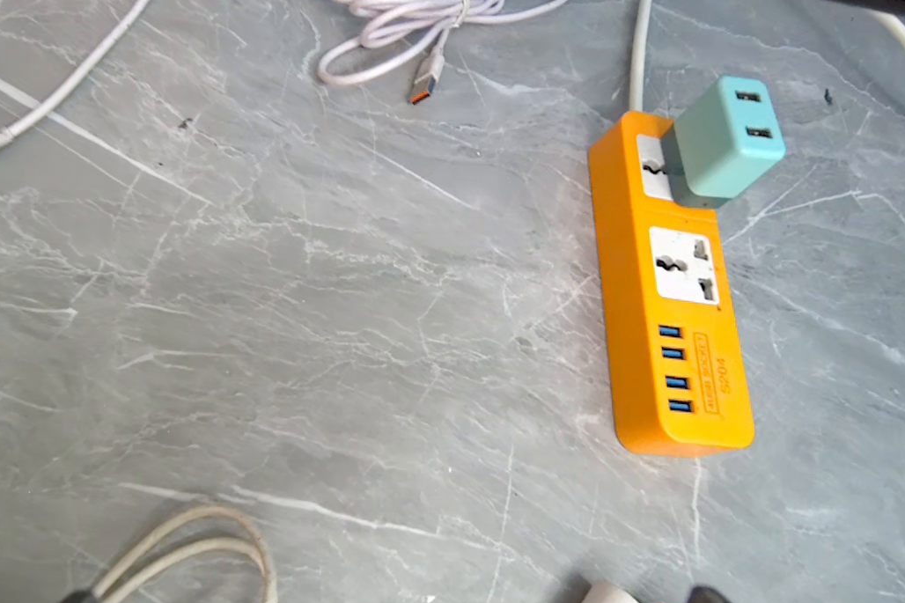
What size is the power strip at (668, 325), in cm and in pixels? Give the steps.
True size ≈ 16.0 cm
Edge pixels: (635, 112), (689, 456)
Size in pixels = √((689 − 635)² + (456 − 112)²) = 348 px
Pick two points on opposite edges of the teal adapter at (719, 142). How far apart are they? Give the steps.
True size ≈ 4.3 cm
Edge pixels: (690, 107), (753, 182)
Size in pixels = √((753 − 690)² + (182 − 107)²) = 98 px
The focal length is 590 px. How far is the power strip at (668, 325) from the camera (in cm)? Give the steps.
Distance from the camera = focal length × true size ÷ size in pixels = 590 × 16.0 ÷ 348 = 27.1 cm
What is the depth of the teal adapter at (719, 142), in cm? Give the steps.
Distance from the camera = focal length × true size ÷ size in pixels = 590 × 4.3 ÷ 98 = 25.9 cm
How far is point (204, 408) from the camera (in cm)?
23.3
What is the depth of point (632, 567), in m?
0.255
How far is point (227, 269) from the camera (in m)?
0.254
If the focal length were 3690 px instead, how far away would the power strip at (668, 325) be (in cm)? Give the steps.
Distance from the camera = focal length × true size ÷ size in pixels = 3690 × 16.0 ÷ 348 = 169.7 cm
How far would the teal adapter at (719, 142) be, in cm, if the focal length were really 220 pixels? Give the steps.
Distance from the camera = focal length × true size ÷ size in pixels = 220 × 4.3 ÷ 98 = 9.7 cm
